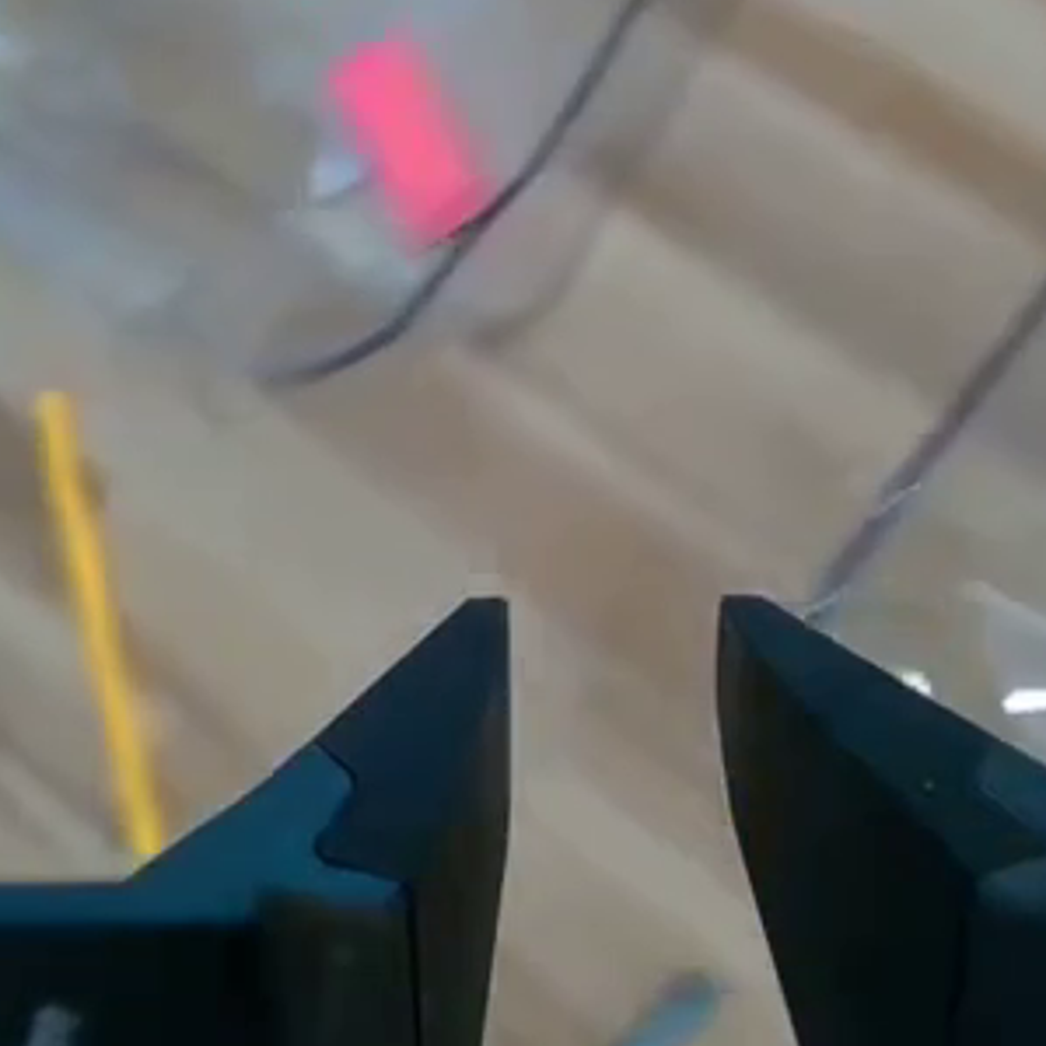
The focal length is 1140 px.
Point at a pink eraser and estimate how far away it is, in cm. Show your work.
Location: (383, 85)
Edge pixels: (364, 46), (456, 230)
Apparent span = √((456 - 364)² + (230 - 46)²) = 206 px
Actual span ≈ 5.6 cm
Depth = focal length · actual span / apparent span = 1140 · 5.6 / 206 = 31.0 cm
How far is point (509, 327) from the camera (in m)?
0.288
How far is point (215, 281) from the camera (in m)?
0.309
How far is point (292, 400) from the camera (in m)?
0.304
